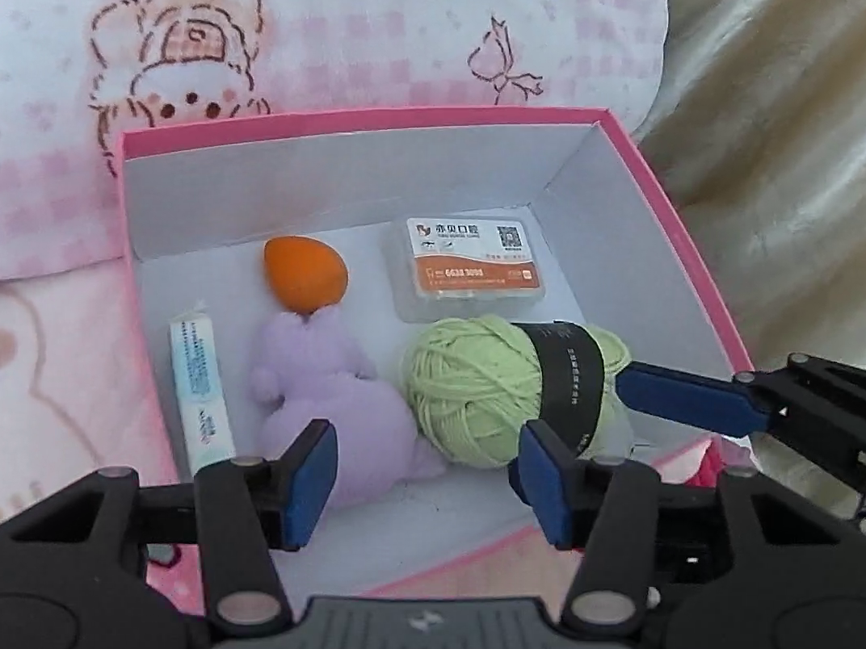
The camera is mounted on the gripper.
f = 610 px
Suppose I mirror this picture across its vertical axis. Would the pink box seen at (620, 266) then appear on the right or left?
left
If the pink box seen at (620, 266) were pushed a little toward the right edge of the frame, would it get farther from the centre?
yes
